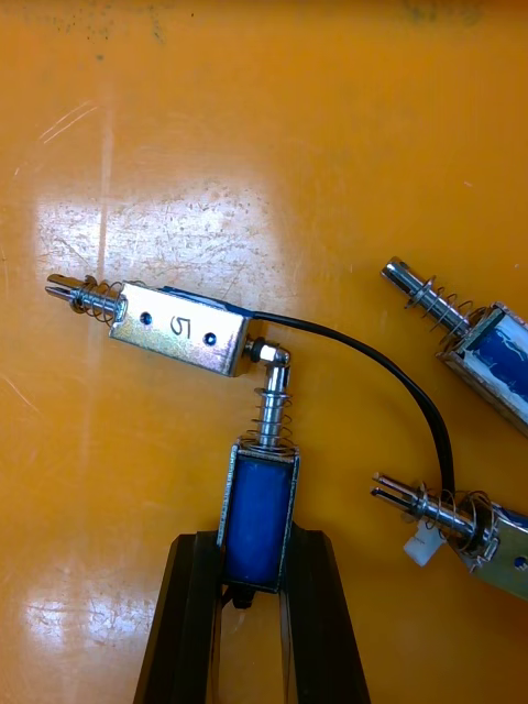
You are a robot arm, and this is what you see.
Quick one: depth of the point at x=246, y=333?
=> 9.6 cm
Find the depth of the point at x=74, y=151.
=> 10.9 cm
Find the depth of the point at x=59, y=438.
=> 11.2 cm
